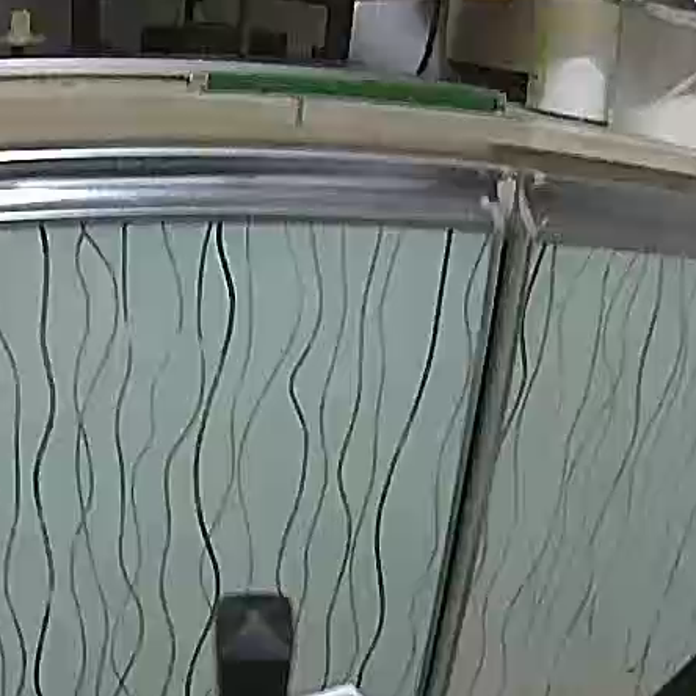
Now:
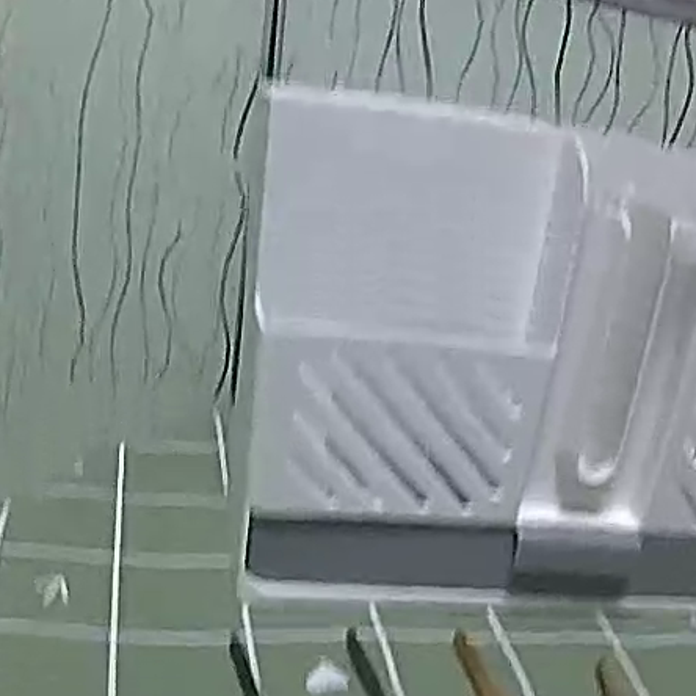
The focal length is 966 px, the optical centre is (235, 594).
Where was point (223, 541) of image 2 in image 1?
out of view
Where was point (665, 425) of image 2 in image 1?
out of view
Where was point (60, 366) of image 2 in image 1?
out of view
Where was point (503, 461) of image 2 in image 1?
out of view
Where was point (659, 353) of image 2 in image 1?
out of view
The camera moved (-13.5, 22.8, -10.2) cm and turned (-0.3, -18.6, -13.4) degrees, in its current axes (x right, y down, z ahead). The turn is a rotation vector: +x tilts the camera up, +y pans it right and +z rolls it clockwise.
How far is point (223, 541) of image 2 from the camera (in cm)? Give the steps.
In image 1: out of view, so can't triangulate
Depth ≈ 40.0 cm
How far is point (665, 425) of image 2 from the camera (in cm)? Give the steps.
In image 1: out of view, so can't triangulate
Depth ≈ 33.4 cm
